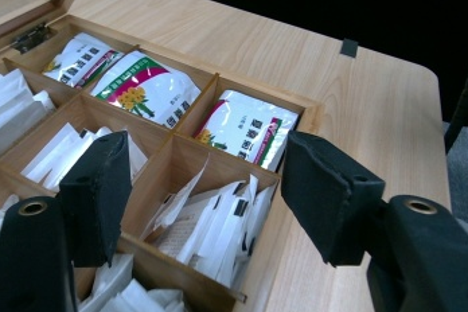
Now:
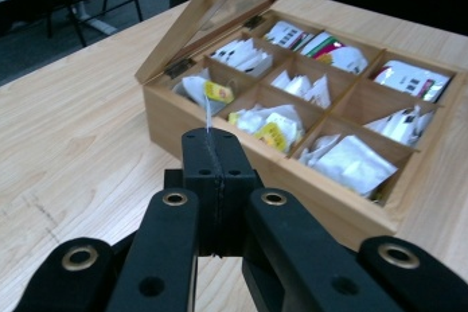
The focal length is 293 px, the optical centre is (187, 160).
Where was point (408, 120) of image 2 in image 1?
[239, 209]
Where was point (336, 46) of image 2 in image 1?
[150, 73]
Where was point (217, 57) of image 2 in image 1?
out of view
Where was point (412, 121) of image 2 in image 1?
[243, 213]
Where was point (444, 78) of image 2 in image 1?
[293, 115]
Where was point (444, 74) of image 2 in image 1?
[292, 109]
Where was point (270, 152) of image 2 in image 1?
out of view
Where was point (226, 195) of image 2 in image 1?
moved
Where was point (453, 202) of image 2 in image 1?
[320, 290]
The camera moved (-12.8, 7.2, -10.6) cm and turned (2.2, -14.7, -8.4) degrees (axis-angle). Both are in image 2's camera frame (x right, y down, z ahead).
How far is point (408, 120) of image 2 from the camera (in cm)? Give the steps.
Same point in image 1: (239, 209)
Lens distortion: small
Corrected for the turn = (239, 209) rotated by (-2.2, 14.7, 8.4) degrees = (313, 239)
Parallax in y = 239 - 120 = 119 px
Pixels from centre = 239 - 160 = 79 px
Depth = (focal length * move down - pixels from centre * move ahead) / parallax = (293 * 7.2 - 79 * (-10.6)) / 119 = (2109.6 - (-837.4)) / 119 = 2947 / 119 = 24.8 cm
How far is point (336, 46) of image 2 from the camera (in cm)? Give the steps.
Same point in image 1: (150, 73)
Lens distortion: small
Corrected for the turn = (150, 73) rotated by (-2.2, 14.7, 8.4) degrees = (238, 86)
Parallax in x = 238 - 336 = -98 px
Pixels from centre = 238 - 187 = 51 px
Depth = (focal length * move right - pixels from centre * move ahead) / parallax = (293 * (-12.8) - 51 * (-10.6)) / (-98) = (-3750.4 - (-540.6)) / (-98) = -3209.8 / (-98) = 32.8 cm
